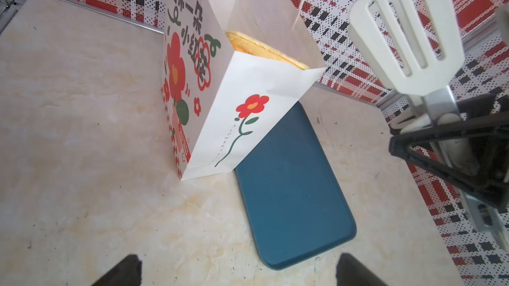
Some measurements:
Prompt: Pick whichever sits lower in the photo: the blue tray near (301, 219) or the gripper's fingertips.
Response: the gripper's fingertips

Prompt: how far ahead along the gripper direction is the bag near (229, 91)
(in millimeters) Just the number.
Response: 141

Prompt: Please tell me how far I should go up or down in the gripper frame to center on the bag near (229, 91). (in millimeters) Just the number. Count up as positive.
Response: +47

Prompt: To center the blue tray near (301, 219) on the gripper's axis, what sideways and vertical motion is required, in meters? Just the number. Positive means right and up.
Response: (+0.136, -0.228)

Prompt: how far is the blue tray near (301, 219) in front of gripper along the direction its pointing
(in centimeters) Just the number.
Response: 26.0

